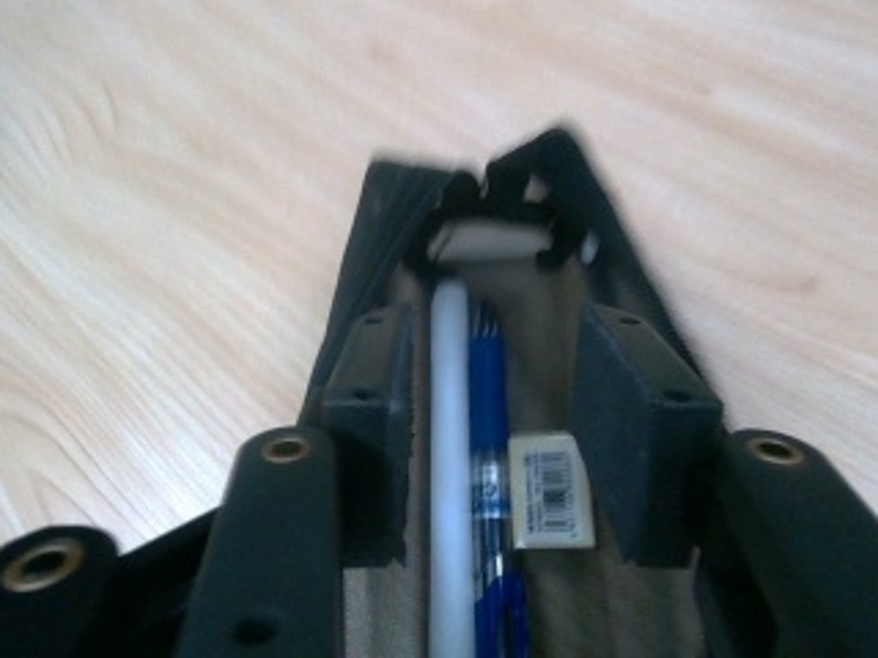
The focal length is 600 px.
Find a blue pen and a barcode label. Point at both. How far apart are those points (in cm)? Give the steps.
Blue pen: pixel (487, 453), depth ≈ 18.7 cm
Barcode label: pixel (552, 492), depth ≈ 17.9 cm
Difference in the image plane ≈ 2.2 cm
Depth difference = 18.7 - 17.9 = 0.8 cm
Distance = √(difference in the image plane² + depth difference²) = √(2.2² + 0.8²) = 2.3 cm
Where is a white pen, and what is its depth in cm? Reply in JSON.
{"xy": [448, 453], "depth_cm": 18.5}
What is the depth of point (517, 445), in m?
0.187
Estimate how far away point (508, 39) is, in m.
0.274
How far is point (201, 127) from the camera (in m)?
0.278
